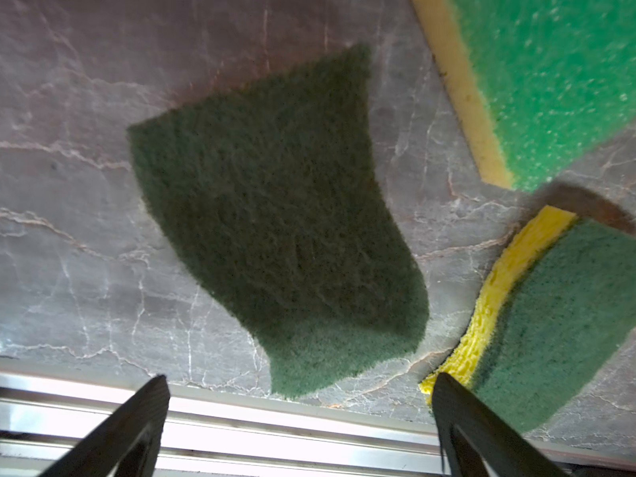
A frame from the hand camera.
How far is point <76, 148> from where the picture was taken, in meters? Estimated at 0.082m.
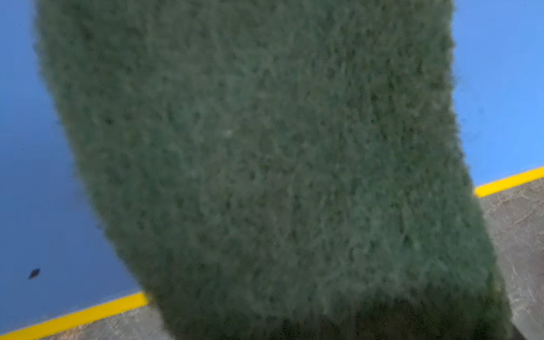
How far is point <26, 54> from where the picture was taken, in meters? Estimated at 0.154m.
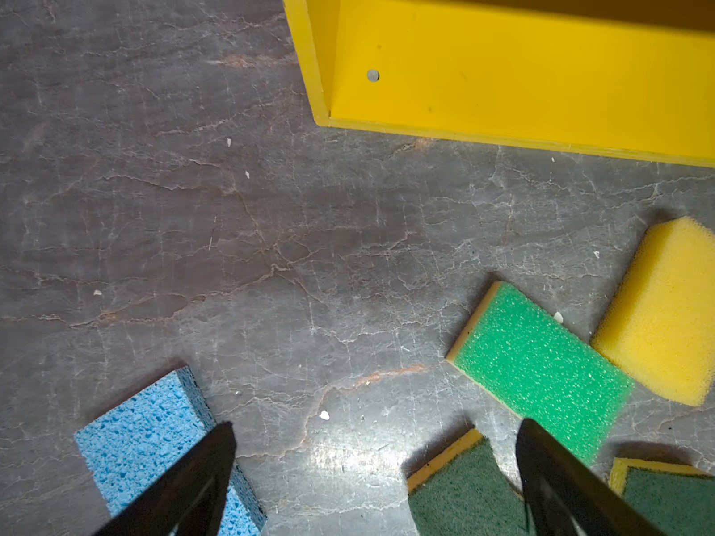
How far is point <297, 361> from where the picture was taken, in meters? Estimated at 0.228m.
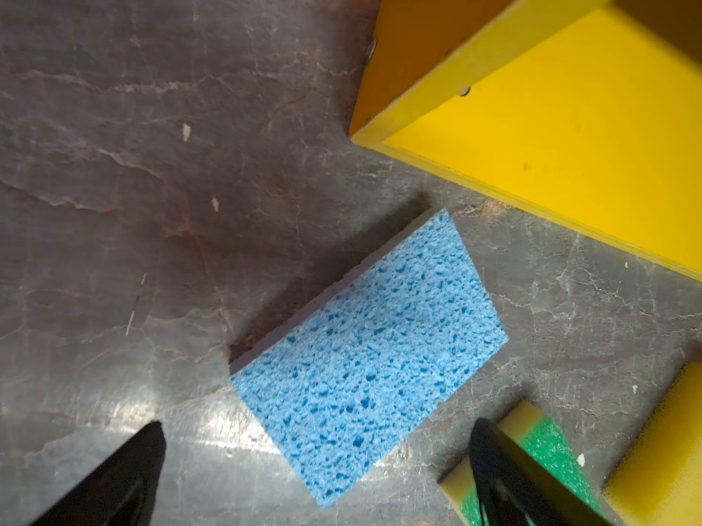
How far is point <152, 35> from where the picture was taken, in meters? Estimated at 0.113m.
